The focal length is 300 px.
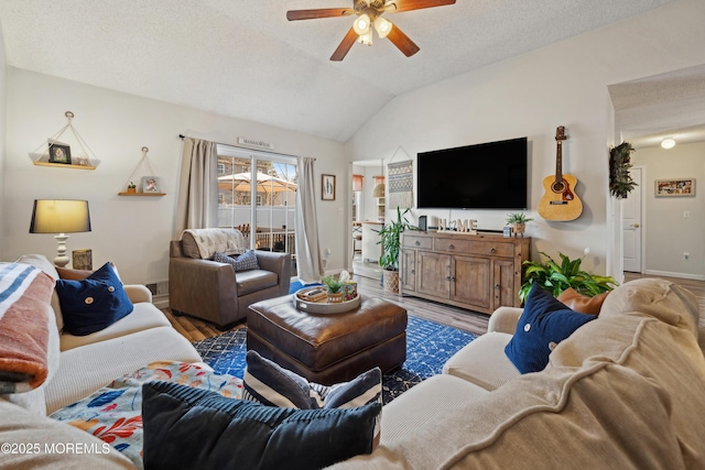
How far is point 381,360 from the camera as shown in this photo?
203 cm

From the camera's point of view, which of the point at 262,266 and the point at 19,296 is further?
the point at 262,266

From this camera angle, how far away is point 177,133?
12.0 feet

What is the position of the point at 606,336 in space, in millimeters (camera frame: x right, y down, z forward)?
(649, 259, 770)

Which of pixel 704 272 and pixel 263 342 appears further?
pixel 704 272

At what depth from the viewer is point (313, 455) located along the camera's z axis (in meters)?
0.43

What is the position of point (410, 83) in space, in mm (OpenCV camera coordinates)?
(812, -2133, 4227)

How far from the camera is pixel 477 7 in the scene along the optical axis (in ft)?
8.79

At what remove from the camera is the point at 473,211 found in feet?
12.9

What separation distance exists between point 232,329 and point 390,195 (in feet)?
9.99

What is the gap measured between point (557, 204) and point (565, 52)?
159 centimetres

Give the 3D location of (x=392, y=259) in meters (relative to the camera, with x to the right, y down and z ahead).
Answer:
(0.60, 0.36, 4.50)

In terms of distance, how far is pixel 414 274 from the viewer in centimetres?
398

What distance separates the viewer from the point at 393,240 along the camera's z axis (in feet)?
14.7

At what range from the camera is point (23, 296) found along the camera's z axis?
1153mm

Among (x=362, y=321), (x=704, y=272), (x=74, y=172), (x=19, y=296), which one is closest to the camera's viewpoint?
(x=19, y=296)

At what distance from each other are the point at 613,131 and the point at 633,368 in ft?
12.8

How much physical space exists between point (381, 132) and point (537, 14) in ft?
8.24

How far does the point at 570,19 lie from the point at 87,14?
14.0 ft

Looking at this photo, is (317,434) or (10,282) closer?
(317,434)

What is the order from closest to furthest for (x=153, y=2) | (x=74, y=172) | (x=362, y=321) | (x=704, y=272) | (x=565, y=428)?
(x=565, y=428) < (x=362, y=321) < (x=153, y=2) < (x=74, y=172) < (x=704, y=272)

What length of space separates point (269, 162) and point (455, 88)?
9.43 feet

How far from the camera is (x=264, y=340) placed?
80.6 inches
